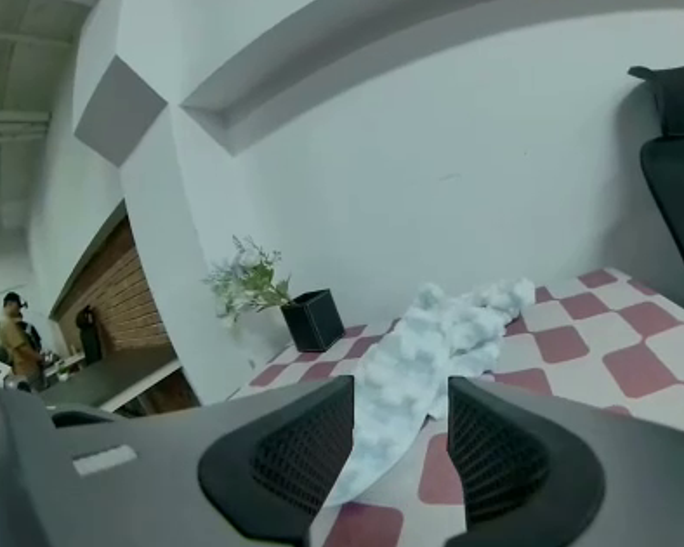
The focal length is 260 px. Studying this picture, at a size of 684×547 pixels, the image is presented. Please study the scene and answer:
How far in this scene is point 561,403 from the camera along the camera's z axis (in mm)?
64

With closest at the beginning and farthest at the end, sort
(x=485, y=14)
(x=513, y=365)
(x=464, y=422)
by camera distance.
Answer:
(x=464, y=422), (x=513, y=365), (x=485, y=14)

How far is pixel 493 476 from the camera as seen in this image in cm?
7.0

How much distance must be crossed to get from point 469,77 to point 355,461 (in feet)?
2.312

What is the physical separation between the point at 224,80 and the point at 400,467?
871 millimetres

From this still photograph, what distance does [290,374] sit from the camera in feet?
1.757

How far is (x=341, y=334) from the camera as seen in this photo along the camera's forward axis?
629mm

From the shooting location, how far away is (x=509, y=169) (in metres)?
0.455

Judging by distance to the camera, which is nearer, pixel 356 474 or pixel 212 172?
pixel 356 474

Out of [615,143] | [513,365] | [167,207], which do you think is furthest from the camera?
[167,207]

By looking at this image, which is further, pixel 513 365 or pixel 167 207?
pixel 167 207

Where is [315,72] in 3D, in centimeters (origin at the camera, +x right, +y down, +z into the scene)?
(-9.2, -52.3, 58.1)

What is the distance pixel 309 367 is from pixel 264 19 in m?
0.770

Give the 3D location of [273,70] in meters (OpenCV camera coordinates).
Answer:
(-0.211, -0.545, 0.602)

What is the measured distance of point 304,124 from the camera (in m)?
0.636

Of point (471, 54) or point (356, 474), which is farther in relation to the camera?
point (471, 54)

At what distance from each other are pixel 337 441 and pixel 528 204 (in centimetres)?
58.0

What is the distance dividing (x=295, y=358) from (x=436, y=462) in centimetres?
42.7

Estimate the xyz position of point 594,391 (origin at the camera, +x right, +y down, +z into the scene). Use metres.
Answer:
(0.257, 0.135, 0.187)

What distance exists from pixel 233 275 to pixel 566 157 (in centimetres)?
74.2

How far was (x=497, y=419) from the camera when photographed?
69mm

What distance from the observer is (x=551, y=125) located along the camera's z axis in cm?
38.7

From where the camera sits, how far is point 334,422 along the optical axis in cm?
9.5
